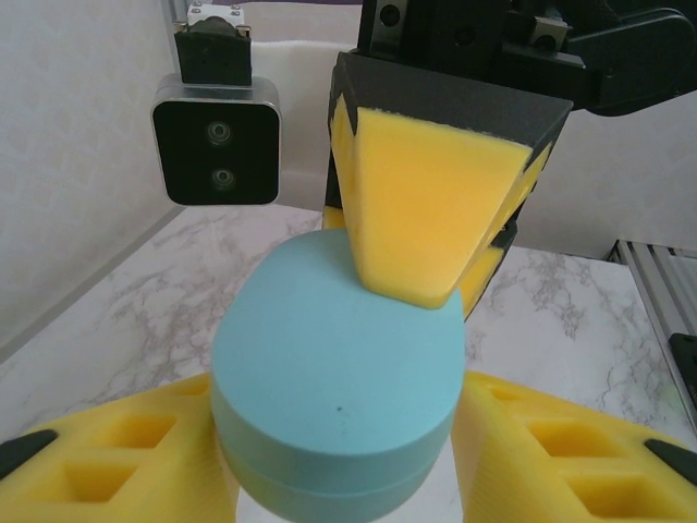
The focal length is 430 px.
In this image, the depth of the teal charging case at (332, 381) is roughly 0.058 m.
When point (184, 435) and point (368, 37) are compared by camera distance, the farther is point (368, 37).
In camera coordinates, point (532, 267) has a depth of 0.621 m.
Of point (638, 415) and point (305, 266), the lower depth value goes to point (305, 266).
